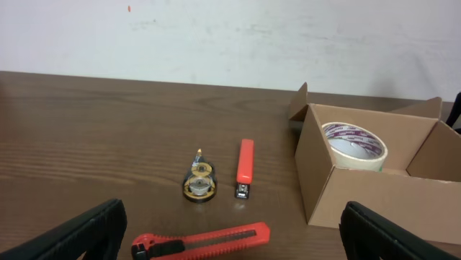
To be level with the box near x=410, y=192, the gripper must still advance 11 centimeters.
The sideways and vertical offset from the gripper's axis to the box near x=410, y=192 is 18 centimeters to the right and 9 centimeters down.
